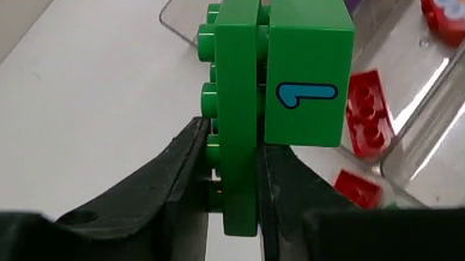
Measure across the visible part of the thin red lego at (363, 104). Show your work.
Physical span ≈ 6.4 cm
Edges: (357, 75), (376, 155)
Span in the image = sqrt((376 - 357)^2 + (155 - 75)^2) = 82 px
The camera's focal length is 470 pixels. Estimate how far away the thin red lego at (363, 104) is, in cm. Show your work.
Distance = focal length * physical span / span in the image = 470 * 6.4 / 82 = 36.7 cm
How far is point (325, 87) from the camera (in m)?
0.108
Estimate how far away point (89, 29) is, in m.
0.535
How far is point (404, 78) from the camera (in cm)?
38.0
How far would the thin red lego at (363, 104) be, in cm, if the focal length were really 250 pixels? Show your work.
Distance = focal length * physical span / span in the image = 250 * 6.4 / 82 = 19.5 cm
